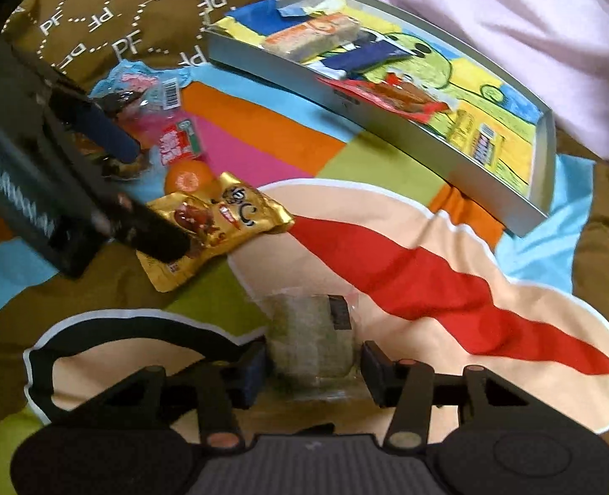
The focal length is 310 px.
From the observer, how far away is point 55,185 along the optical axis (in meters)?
0.069

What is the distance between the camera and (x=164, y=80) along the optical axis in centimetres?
23.8

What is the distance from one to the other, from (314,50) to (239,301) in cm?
25.2

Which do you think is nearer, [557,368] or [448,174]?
[557,368]

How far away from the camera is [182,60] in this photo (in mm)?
275

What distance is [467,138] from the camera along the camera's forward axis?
0.236m

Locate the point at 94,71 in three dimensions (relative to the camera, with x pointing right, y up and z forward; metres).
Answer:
(-0.205, 0.178, 0.215)

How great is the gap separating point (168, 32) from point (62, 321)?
0.289m

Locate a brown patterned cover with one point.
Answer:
[115,34]

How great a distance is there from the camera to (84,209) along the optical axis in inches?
2.98

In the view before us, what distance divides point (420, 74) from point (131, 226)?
335 mm

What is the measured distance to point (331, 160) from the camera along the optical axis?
22.7 centimetres

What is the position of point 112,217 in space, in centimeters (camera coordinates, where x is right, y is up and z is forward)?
(-6.1, 1.1, 8.6)

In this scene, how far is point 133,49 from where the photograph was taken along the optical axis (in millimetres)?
235

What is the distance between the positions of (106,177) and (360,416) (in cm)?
22.4

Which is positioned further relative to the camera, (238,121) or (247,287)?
(238,121)

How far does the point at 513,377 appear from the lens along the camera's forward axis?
140mm
